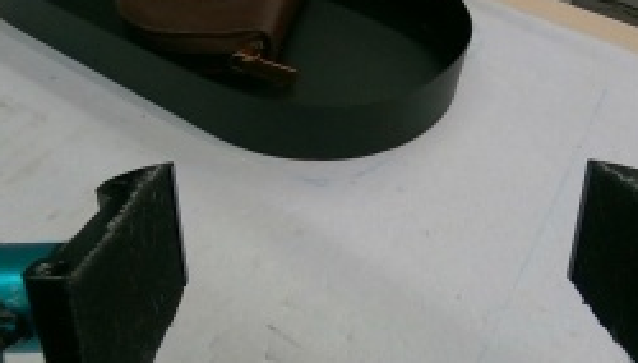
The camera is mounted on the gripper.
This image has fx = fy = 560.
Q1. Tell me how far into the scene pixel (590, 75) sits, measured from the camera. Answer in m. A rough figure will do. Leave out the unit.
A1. 0.30

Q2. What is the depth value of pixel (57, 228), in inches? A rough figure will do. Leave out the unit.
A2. 8

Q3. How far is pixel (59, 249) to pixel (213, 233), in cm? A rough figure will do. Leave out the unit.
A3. 13

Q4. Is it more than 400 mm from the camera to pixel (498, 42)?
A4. nope

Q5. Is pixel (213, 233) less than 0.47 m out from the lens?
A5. yep

